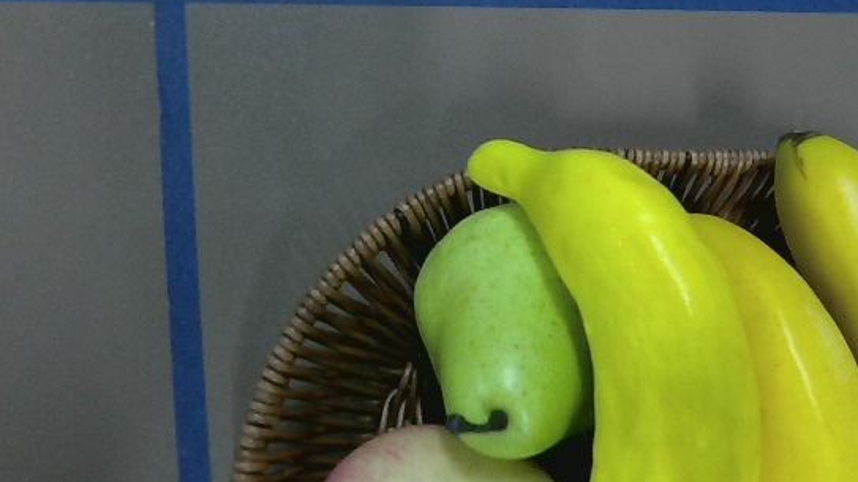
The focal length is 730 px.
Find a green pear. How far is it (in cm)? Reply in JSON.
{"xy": [500, 326], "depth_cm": 18.8}
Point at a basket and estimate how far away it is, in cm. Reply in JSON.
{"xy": [345, 376], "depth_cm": 24.3}
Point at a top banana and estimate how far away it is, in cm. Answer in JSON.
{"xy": [675, 389], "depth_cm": 16.5}
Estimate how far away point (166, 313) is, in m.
0.246
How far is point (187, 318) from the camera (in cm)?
24.8
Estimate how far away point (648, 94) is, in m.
0.300
